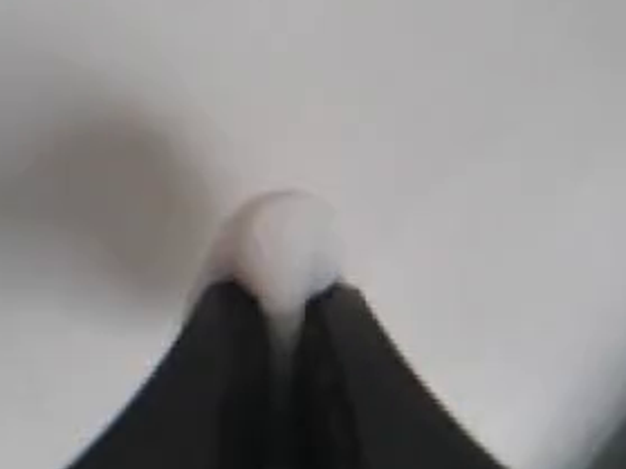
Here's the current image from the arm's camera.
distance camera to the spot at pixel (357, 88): 16.1 centimeters
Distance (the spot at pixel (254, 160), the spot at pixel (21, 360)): 4.6 centimeters
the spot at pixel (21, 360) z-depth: 16.6 centimeters
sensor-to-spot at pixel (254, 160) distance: 16.2 centimeters
